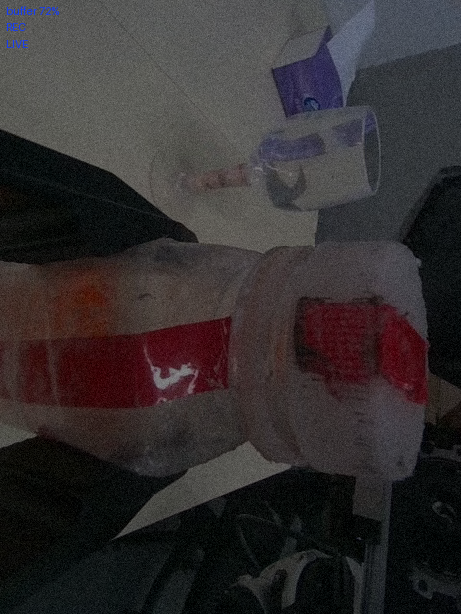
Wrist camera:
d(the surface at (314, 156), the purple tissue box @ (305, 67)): 31 centimetres
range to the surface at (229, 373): 6 centimetres
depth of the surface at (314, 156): 24 centimetres
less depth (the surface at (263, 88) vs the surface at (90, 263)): the surface at (90, 263)
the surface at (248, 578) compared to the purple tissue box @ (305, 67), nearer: the surface at (248, 578)
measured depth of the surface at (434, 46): 69 centimetres
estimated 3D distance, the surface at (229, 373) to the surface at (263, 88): 50 centimetres
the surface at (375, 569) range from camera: 10 centimetres
